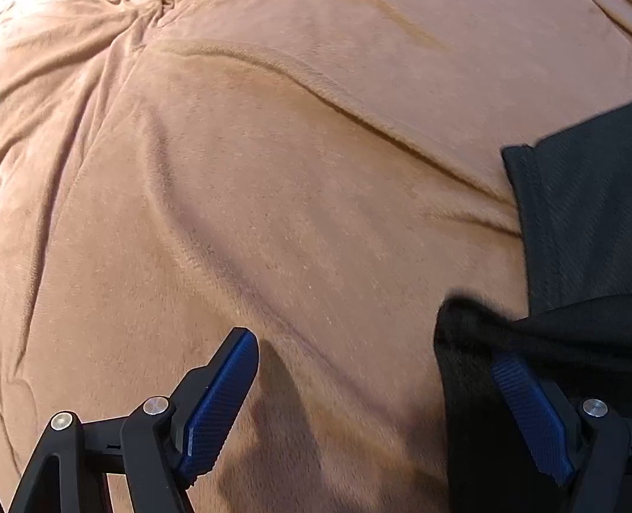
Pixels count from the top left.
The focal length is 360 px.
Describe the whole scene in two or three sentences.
A soft, tan blanket-like fabric with gentle folds fills most of the view. A piece of black cloth lies on it at the right side. Two black gripper fingers with ridged blue pads reach in from the bottom, and the right one is up against the black cloth.

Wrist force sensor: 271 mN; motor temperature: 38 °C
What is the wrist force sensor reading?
The wrist force sensor reads 271 mN.

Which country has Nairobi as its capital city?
Nairobi is the capital city of Kenya.

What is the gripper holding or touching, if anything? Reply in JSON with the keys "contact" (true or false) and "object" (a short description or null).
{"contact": true, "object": "black fabric"}

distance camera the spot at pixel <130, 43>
I'd say 276 mm.

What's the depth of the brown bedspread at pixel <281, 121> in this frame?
Looks like 169 mm.

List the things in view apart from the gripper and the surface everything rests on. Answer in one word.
Cloth

